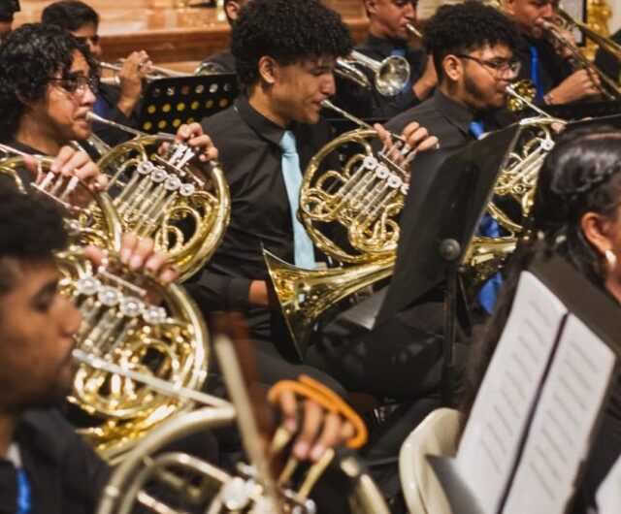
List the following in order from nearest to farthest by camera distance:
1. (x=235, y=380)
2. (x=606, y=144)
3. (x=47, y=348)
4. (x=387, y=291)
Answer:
(x=235, y=380)
(x=47, y=348)
(x=606, y=144)
(x=387, y=291)

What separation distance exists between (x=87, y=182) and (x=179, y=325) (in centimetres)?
106

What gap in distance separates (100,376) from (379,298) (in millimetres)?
1659

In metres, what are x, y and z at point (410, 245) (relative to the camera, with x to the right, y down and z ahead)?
(0.21, -0.02, 5.18)

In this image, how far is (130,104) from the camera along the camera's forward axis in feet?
29.8

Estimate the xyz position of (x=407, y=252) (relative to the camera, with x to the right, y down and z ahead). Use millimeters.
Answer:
(205, -9, 5160)

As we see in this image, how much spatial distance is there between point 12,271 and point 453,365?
258 cm

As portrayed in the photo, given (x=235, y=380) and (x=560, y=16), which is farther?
(x=560, y=16)

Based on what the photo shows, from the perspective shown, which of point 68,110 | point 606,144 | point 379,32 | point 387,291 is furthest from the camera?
point 379,32

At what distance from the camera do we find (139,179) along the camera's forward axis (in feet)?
20.7

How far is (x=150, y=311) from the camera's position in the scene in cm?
440

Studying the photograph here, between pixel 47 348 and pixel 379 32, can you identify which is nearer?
pixel 47 348

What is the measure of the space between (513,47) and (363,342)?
7.85 feet

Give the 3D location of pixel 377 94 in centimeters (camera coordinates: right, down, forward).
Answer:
(26, -64, 950)

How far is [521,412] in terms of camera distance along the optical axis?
3.44 meters

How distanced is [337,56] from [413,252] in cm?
212

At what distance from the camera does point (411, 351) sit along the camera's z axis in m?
6.16

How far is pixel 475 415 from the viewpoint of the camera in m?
3.74

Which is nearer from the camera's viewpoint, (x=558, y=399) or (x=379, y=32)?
(x=558, y=399)

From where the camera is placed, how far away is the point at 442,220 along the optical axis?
5309 millimetres

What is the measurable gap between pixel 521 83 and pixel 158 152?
347 centimetres

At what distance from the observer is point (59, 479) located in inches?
133

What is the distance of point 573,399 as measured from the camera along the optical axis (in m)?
3.18
